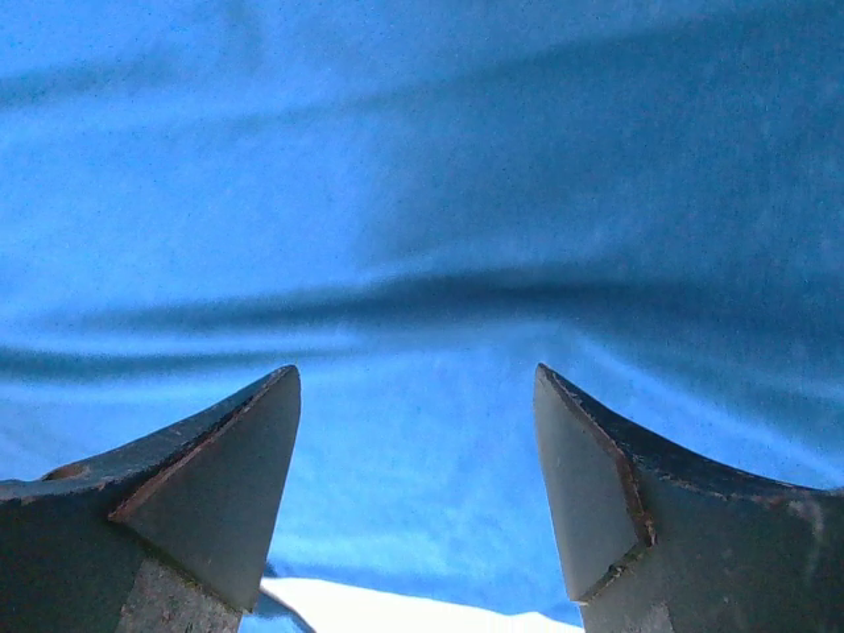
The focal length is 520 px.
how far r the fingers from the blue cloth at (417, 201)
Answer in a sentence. From the end effector fingertips to the blue cloth it is 53 mm.
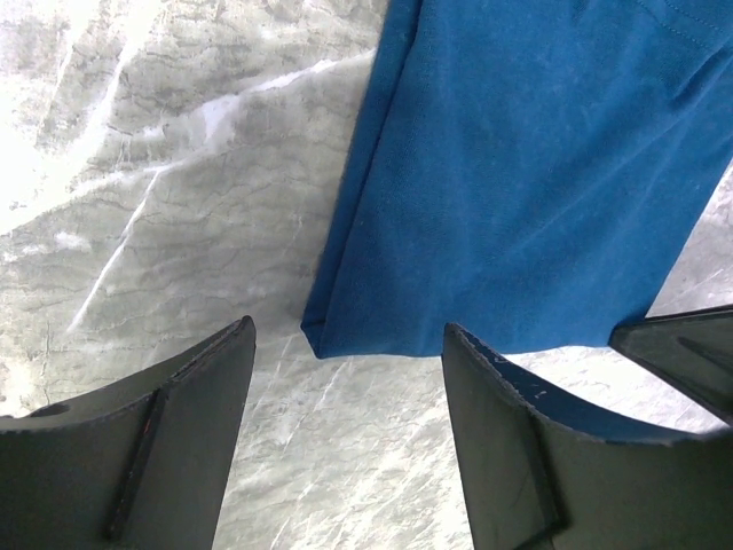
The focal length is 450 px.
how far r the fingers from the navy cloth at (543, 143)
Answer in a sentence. From the end effector fingertips to the navy cloth it is 117 mm.
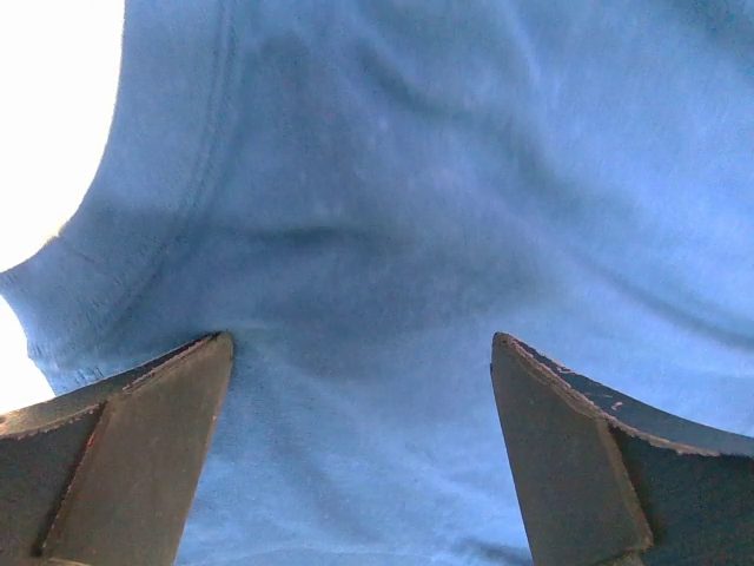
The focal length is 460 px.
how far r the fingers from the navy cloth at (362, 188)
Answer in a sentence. From the end effector fingertips to the navy cloth it is 48 mm.
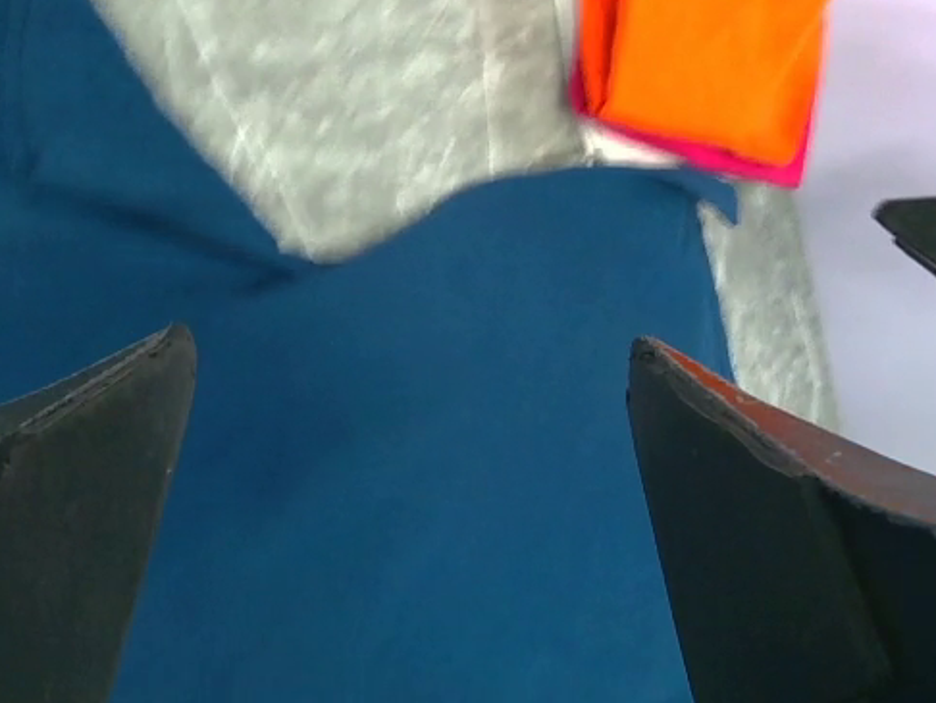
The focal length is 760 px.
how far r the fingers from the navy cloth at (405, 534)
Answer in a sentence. From the end effector fingertips to the navy cloth it is 283 mm.
